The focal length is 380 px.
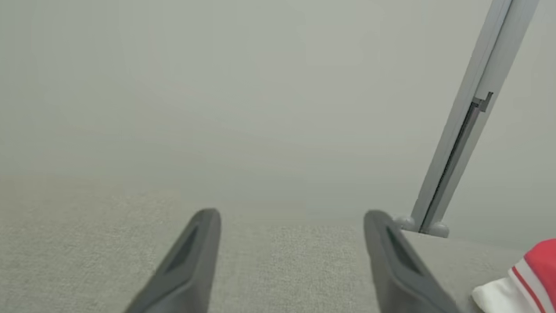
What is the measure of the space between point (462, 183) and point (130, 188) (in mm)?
582

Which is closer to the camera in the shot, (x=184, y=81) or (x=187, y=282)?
(x=187, y=282)

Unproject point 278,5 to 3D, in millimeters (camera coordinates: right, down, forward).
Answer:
(2, -235, 632)

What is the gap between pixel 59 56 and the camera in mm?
697

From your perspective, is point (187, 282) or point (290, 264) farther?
point (290, 264)

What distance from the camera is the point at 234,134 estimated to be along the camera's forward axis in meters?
0.715

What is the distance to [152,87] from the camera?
0.699 metres

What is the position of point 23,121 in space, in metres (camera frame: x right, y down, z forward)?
(-0.475, -0.063, 0.749)

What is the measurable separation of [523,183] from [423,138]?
0.718 ft

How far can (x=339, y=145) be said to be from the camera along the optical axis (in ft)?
2.301

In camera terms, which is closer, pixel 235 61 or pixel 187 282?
pixel 187 282

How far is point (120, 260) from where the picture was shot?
1.022 ft

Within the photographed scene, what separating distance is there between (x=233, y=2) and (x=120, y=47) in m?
0.208

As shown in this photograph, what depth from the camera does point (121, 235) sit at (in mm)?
345

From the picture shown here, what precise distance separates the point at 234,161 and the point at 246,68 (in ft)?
0.567

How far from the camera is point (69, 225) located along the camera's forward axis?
35.1cm

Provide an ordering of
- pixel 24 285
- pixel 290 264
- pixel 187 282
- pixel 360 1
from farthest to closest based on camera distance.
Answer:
pixel 360 1
pixel 290 264
pixel 24 285
pixel 187 282

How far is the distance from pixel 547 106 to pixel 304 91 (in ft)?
1.383

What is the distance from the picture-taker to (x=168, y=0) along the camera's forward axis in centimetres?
64.7

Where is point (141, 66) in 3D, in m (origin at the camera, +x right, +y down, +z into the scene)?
(-0.231, -0.151, 0.689)

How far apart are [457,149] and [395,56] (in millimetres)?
213

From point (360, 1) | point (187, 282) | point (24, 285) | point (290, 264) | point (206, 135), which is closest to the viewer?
point (187, 282)

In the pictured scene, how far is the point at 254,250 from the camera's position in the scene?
0.349 meters
